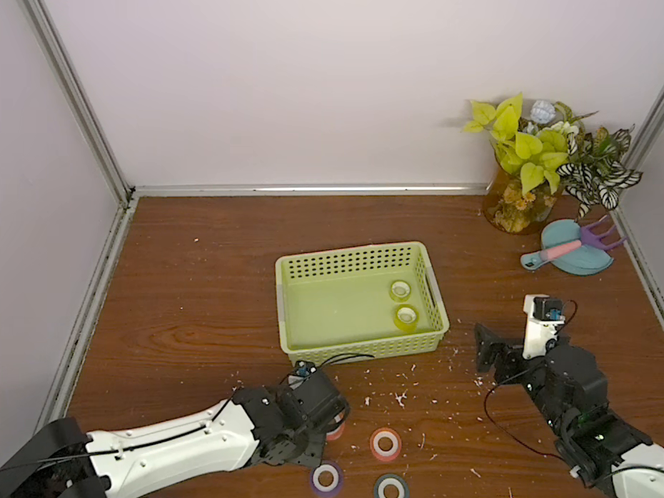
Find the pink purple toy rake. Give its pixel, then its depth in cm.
(587, 238), 113.3 cm
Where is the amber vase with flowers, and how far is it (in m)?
(514, 209), 1.104 m
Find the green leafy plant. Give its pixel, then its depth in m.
(585, 167), 0.913 m
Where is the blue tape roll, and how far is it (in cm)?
(391, 490), 81.3 cm
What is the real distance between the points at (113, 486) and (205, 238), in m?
0.742
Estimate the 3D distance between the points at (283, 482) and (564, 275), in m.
0.685
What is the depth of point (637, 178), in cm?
95.4
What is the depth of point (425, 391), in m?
0.919
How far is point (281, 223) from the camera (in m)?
1.184
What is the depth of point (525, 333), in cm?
74.5
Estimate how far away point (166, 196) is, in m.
1.251
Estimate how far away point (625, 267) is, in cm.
110.7
